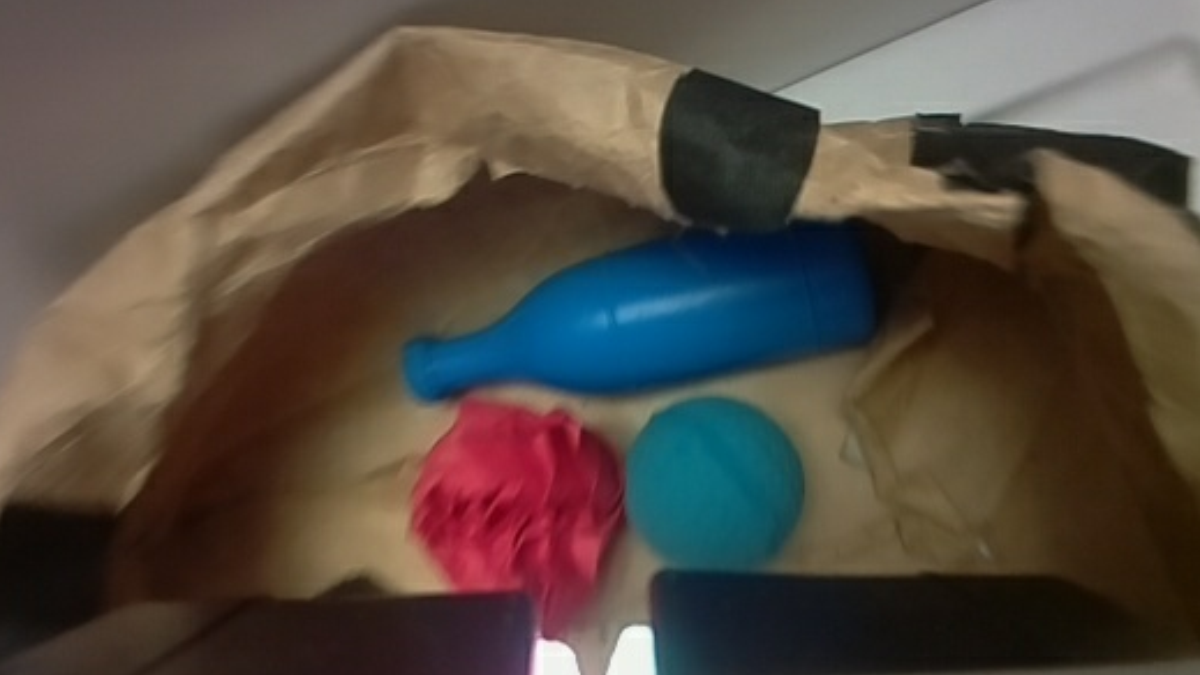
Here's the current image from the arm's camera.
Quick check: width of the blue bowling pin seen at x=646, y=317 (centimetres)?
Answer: 3.2 cm
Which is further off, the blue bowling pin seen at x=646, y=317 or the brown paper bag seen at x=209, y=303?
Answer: the blue bowling pin
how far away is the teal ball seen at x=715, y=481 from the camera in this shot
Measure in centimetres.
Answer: 16.4 cm
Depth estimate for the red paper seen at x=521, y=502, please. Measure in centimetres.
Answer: 16.8 cm
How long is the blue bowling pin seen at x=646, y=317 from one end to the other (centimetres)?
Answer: 11.1 cm
